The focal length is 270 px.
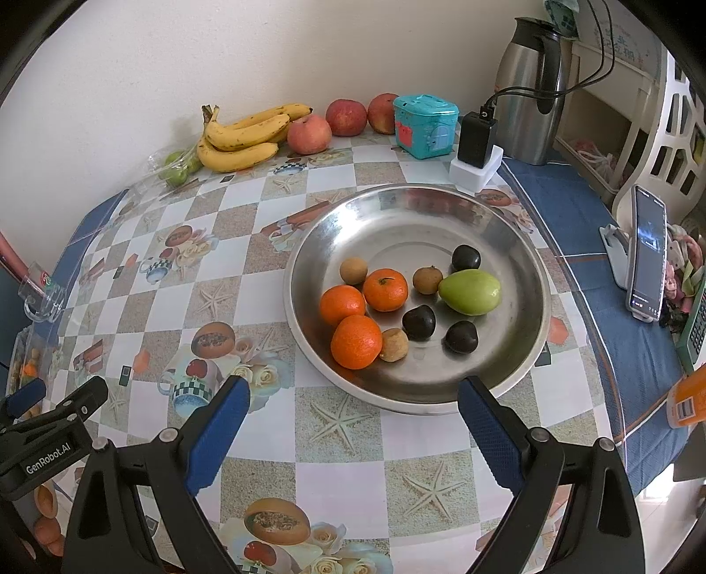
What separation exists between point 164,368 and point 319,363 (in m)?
0.18

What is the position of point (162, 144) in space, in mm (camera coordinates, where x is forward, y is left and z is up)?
(439, 447, 375)

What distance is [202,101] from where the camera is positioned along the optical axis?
1.254 ft

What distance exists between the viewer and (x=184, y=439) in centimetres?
6.5

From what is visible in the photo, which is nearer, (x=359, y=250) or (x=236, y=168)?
(x=359, y=250)

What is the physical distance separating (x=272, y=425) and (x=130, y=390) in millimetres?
187

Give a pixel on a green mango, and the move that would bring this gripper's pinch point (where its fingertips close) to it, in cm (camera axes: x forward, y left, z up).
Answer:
(470, 292), offset (7.3, -9.4, 4.6)

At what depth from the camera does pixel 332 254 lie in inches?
10.63

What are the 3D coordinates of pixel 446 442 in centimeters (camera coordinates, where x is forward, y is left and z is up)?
(17.5, -7.1, -10.4)

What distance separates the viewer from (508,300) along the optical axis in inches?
8.87

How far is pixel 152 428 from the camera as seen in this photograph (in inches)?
7.70

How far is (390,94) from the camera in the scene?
37.1 centimetres

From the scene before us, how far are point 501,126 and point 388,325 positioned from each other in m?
0.41

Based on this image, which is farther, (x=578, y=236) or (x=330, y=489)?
(x=578, y=236)

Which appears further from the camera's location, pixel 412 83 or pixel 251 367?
pixel 412 83

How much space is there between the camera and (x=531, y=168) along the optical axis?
1.119 ft

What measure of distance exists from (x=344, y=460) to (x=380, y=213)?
0.801 ft

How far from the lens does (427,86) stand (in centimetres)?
39.3
